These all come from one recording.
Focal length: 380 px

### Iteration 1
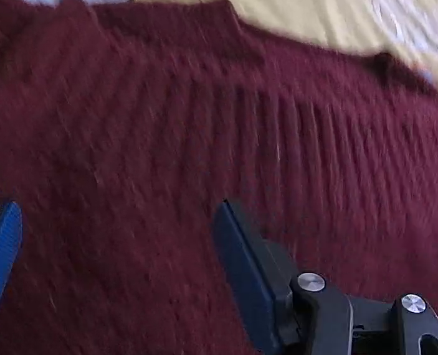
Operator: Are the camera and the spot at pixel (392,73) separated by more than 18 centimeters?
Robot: Yep.

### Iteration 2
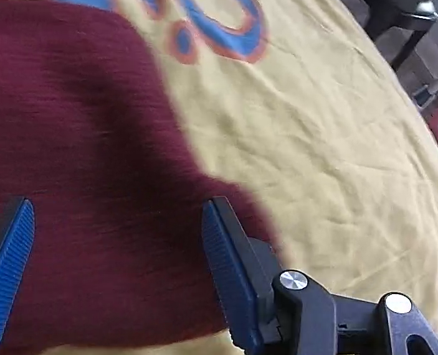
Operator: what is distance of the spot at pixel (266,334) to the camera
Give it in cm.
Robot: 7.6
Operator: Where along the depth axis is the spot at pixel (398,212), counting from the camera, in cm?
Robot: 36.1
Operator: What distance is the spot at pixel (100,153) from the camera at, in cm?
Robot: 21.1
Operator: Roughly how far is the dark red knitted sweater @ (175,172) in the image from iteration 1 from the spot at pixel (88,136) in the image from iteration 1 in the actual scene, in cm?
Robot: 4.3

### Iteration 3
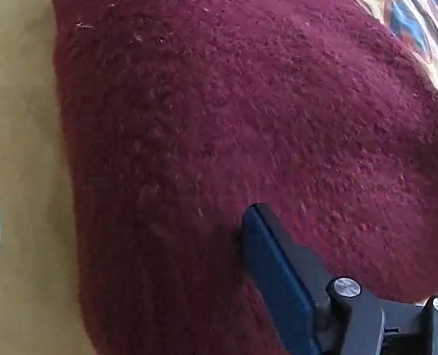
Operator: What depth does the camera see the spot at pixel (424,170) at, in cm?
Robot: 19.1
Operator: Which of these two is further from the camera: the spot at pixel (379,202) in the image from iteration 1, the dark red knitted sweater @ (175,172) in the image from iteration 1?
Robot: spot at pixel (379,202) in the image from iteration 1
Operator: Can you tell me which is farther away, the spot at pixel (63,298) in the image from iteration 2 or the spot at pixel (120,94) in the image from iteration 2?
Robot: spot at pixel (120,94) in the image from iteration 2
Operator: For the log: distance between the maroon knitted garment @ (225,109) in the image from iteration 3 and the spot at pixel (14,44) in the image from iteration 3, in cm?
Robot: 13.9
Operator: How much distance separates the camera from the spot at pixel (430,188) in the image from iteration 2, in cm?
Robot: 40.9
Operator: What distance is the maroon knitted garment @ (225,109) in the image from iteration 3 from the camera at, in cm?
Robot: 13.2
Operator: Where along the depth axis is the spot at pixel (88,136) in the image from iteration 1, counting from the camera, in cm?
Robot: 16.3
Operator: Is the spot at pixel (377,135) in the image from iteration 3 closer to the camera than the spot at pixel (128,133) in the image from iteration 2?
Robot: Yep.
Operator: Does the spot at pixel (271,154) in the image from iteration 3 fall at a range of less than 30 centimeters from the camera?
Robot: Yep.
